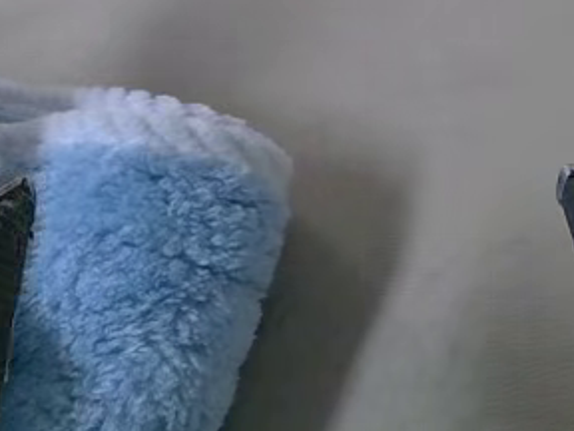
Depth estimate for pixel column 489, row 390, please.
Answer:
12.1 centimetres
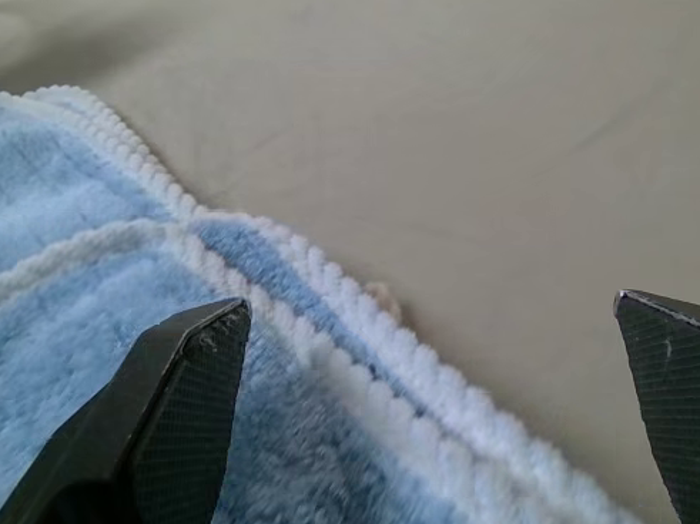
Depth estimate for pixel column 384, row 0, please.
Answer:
24.0 centimetres
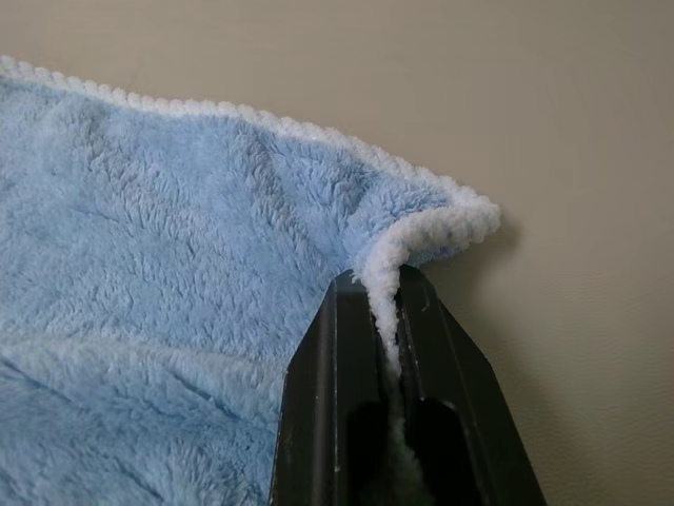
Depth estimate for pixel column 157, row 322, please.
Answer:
9.1 centimetres
